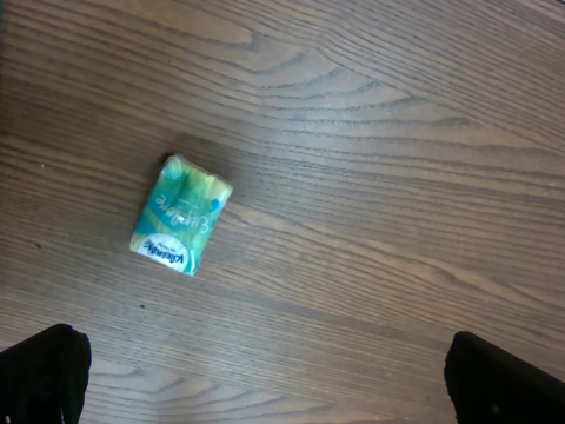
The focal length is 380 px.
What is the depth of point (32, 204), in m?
0.280
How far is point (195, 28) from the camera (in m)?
0.265
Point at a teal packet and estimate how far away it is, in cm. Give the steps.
Position in the image: (188, 196)
Opposite edges: (160, 262), (201, 168)
Apparent size = √((201 - 160)² + (262 - 168)²) = 103 px
True size ≈ 7.3 cm
Depth = focal length · true size / apparent size = 380 · 7.3 / 103 = 26.9 cm
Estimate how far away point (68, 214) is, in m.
0.285
